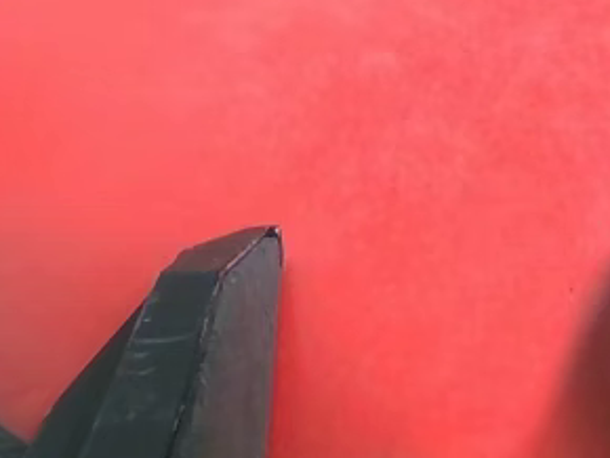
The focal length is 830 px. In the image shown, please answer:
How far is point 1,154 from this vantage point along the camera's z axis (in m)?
0.128

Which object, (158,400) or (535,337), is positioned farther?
(535,337)

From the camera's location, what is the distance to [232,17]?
14.2cm

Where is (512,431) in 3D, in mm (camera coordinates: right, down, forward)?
(24, 23, 96)

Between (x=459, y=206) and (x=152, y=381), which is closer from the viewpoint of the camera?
(x=152, y=381)

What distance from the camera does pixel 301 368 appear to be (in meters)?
0.103

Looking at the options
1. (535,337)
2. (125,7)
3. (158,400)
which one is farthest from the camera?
(125,7)

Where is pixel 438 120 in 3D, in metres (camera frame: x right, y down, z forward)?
(0.020, -0.017, 0.125)

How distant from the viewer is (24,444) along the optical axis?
99mm

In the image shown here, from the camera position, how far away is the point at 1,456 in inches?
3.79

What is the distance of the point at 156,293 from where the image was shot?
0.080 m

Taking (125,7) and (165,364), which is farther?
(125,7)

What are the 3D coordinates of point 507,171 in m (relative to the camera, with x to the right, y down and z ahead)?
(0.029, -0.008, 0.118)

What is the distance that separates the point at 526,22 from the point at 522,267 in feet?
0.160

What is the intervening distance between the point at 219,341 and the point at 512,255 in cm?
5.0

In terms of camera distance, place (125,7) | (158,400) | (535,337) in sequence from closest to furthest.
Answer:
(158,400)
(535,337)
(125,7)

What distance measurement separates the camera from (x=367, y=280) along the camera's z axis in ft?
0.360

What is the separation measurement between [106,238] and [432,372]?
0.048m

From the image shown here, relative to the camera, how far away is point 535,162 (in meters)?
0.118

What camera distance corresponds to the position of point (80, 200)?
0.399 feet
